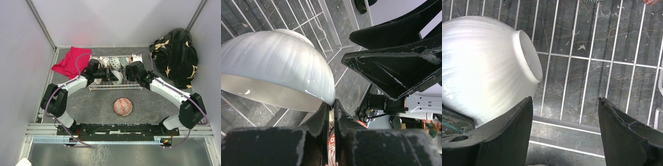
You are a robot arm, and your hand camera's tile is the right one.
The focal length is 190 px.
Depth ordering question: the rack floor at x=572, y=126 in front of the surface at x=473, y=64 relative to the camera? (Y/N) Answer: N
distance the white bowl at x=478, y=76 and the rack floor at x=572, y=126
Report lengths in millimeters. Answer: Approx. 178 millimeters
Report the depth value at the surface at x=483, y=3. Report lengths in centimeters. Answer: Approx. 32.2 centimeters
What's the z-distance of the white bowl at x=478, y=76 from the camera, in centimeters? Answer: Approx. 15.2 centimeters
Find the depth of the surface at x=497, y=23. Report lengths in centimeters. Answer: Approx. 17.5 centimeters
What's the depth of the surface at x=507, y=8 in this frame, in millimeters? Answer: Approx. 312 millimeters
